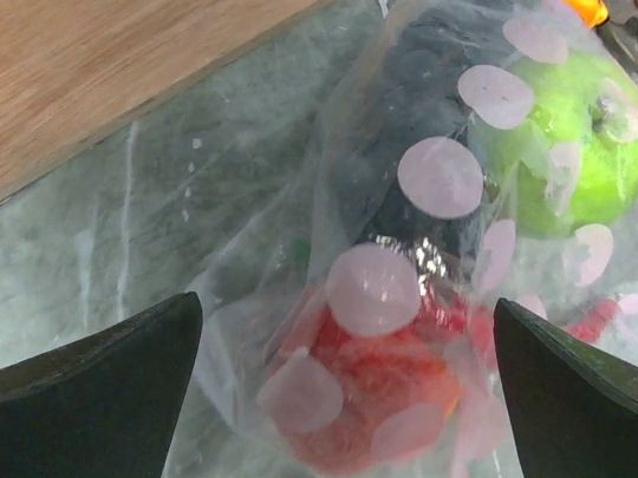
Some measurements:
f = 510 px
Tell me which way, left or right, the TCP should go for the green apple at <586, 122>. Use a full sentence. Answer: With the gripper as reference, the green apple at <586, 122> sits to the right.
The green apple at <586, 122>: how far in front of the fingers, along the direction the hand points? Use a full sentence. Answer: The along-axis distance from the fingertips to the green apple at <586, 122> works out to 72 mm.
